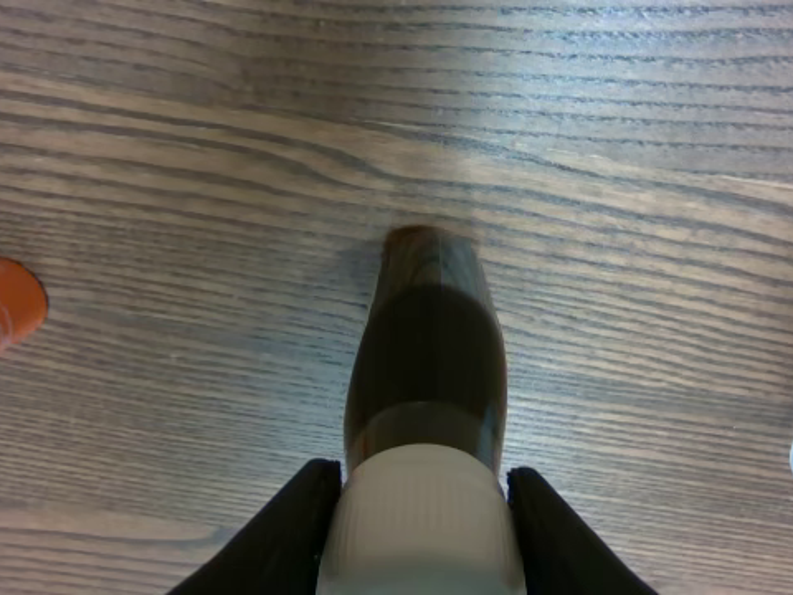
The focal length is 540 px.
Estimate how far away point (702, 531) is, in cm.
20.9
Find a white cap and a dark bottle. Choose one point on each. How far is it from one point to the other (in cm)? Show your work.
White cap: at (420, 539), depth ≈ 7.0 cm
Dark bottle: at (427, 390), depth ≈ 9.8 cm
Difference in the image plane ≈ 1.5 cm
Depth difference = 9.8 - 7.0 = 2.8 cm
Straight-line distance = √(difference in the image plane² + depth difference²) = √(1.5² + 2.8²) = 3.2 cm
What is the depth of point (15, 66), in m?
0.149
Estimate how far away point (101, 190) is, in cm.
16.2
